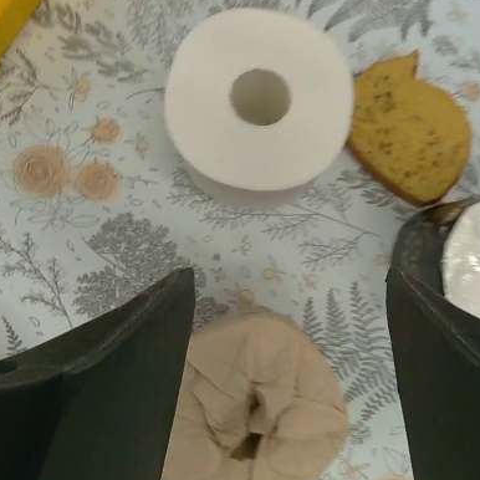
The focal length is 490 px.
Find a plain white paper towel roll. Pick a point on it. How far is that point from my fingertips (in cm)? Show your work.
Where the fingertips would meet: pixel (289, 281), depth ≈ 14.9 cm
Plain white paper towel roll: pixel (259, 101), depth ≈ 29.3 cm
Forward = object depth − fingertip depth = 29.3 − 14.9 = 14.4 cm
Right of the fingertips ≈ -1.9 cm
Down from the fingertips ≈ -8.9 cm
Total distance = √(forward² + right² + down²) = √(14.4² + (-1.9)² + (-8.9)²) = 17.0 cm
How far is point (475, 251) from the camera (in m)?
0.285
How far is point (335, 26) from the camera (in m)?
0.396
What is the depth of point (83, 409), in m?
0.072
